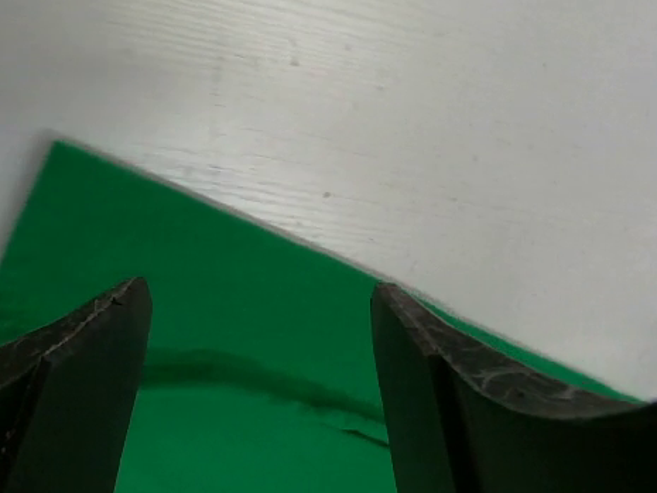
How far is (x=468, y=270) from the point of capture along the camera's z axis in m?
0.314

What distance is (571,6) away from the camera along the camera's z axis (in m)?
0.272

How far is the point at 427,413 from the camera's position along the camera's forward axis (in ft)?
0.307

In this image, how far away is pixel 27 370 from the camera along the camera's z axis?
8.2 cm

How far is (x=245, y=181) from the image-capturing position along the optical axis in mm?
242

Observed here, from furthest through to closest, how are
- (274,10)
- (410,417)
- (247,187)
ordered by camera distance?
(247,187) → (274,10) → (410,417)

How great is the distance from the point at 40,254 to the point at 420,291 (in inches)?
7.52

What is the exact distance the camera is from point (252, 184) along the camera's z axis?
0.244 meters

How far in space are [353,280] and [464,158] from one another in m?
0.082

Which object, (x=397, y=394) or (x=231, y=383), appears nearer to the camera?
(x=397, y=394)

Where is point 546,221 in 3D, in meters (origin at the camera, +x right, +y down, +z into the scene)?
(0.121, -0.014, 0.322)

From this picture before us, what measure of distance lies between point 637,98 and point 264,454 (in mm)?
281

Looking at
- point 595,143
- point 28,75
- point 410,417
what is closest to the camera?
point 410,417

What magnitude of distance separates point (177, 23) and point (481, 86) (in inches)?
5.75

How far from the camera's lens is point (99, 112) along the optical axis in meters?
0.207

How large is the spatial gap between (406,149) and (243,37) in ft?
0.309

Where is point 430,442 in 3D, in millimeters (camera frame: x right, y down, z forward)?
(16, 32, 93)

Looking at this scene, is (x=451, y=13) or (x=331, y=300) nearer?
(x=451, y=13)

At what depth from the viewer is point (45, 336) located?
98 mm

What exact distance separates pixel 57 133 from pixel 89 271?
0.197 feet

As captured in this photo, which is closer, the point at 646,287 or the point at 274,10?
the point at 274,10

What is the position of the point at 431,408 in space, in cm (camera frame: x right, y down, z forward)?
(1.6, 2.6, 9.1)

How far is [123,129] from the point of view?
0.699ft
